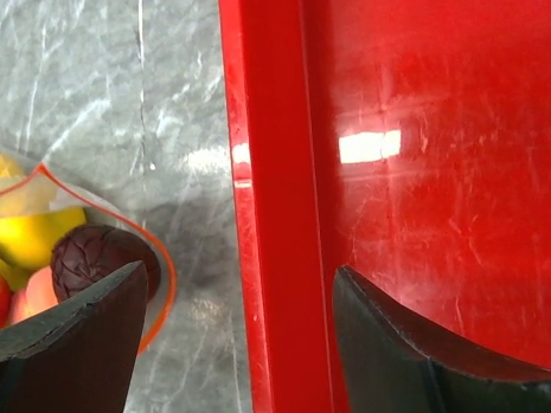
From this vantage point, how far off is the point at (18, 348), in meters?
It's about 0.079 m away.
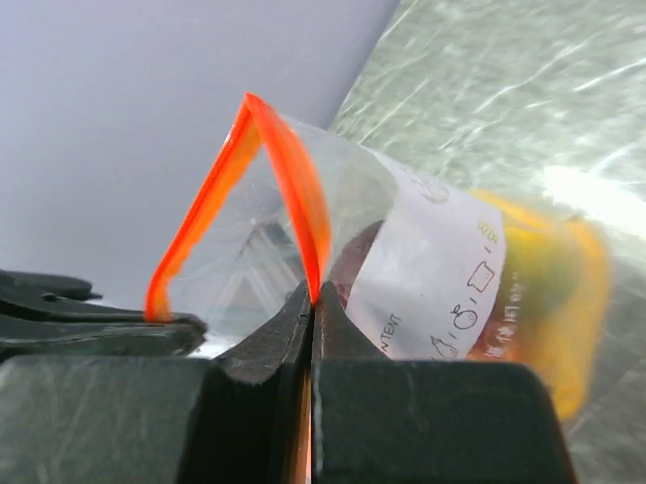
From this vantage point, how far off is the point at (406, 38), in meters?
It's about 0.554 m away.
